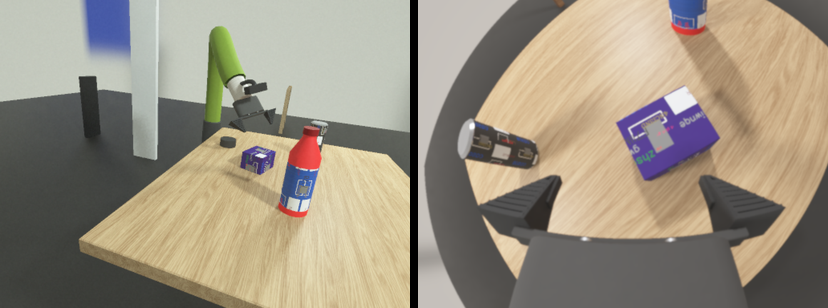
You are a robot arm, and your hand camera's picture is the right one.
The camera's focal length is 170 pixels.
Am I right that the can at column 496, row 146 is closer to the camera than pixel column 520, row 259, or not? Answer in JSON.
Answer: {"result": true}
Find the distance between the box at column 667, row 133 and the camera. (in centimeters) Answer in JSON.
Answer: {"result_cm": 16.5}
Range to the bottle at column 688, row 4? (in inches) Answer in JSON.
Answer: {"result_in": 6.7}
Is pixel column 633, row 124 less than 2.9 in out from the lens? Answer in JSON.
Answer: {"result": false}
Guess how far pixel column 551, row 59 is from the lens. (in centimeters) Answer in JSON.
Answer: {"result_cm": 31.5}
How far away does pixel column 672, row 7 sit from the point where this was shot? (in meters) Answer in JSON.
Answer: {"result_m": 0.192}
